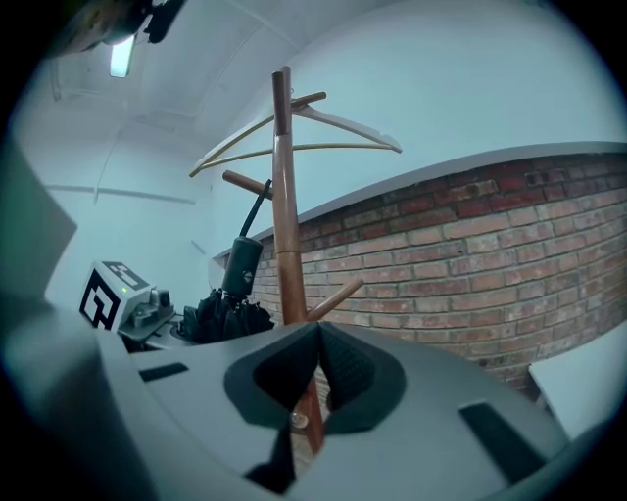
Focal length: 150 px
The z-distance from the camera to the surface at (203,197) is 157 centimeters.
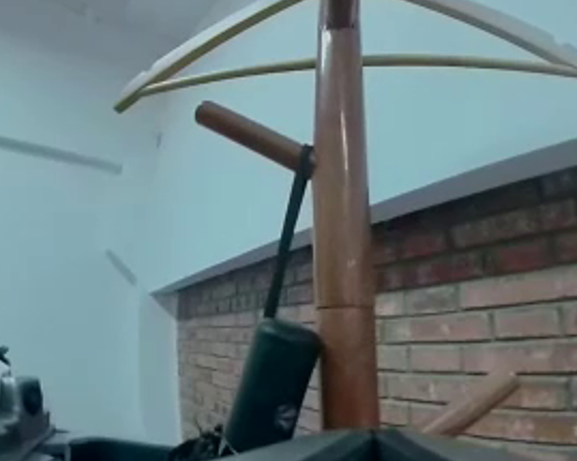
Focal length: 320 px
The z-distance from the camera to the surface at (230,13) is 157 centimeters.
